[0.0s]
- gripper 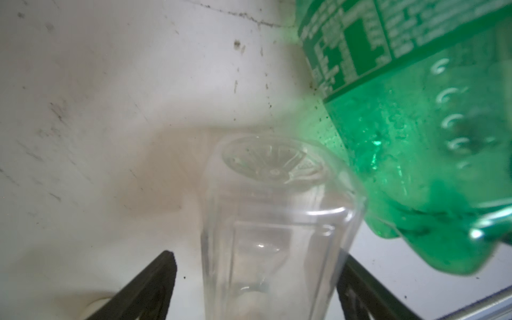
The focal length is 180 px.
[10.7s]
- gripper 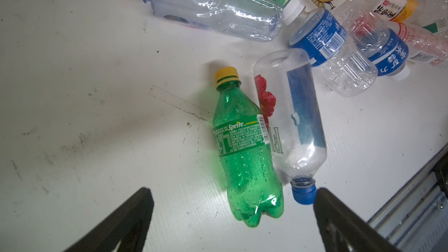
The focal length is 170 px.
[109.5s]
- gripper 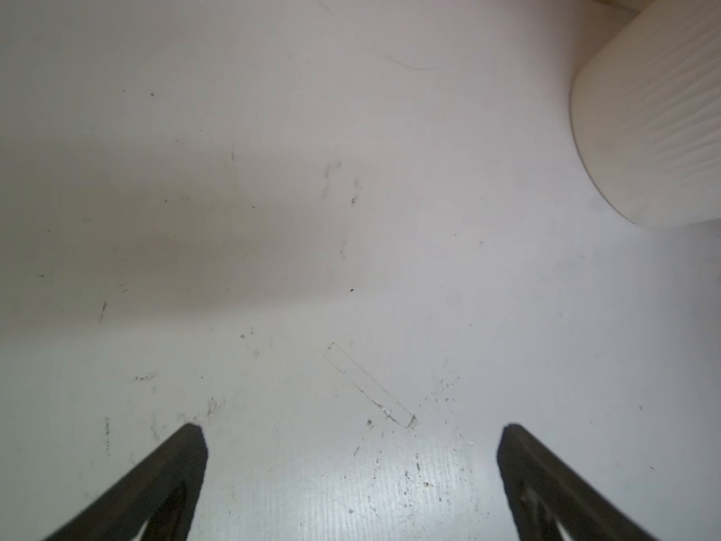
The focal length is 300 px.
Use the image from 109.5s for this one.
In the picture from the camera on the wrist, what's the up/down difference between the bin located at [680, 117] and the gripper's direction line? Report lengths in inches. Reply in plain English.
Viewed through the wrist-mounted camera, the bin located at [680, 117] is displaced vertically from the gripper's boresight by 3.2 inches up.
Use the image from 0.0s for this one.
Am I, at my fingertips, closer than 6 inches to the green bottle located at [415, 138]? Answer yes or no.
Yes
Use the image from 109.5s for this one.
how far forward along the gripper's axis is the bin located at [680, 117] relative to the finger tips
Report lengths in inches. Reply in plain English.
Depth-wise, along the approach, the bin located at [680, 117] lies in front of the fingers by 8.9 inches.
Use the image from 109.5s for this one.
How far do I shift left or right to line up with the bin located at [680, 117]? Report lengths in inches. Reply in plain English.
To be in line with the bin located at [680, 117], the fingertips should slide 11.4 inches to the right.
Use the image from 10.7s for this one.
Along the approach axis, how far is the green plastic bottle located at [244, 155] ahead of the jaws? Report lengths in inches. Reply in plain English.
The axial distance from the jaws to the green plastic bottle located at [244, 155] is 2.6 inches.
